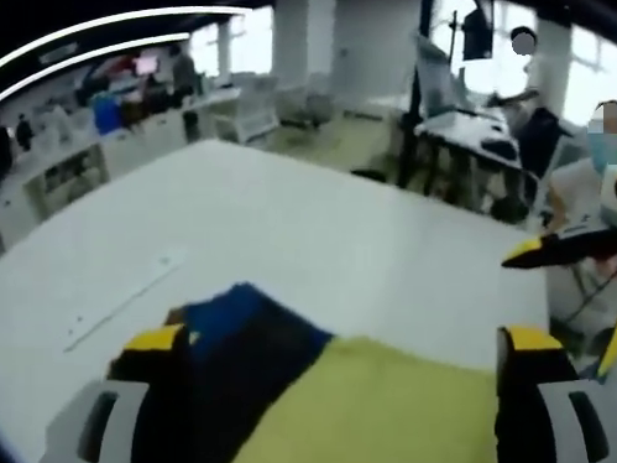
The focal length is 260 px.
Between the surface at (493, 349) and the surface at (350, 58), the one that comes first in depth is the surface at (493, 349).
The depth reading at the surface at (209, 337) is 296 mm.
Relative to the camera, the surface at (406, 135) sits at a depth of 737 mm.
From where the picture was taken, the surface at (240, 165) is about 750 mm away.
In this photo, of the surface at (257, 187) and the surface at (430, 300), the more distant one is the surface at (257, 187).
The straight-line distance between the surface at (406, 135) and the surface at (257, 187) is 477 mm.
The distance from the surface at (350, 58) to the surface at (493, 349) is 5111 mm.
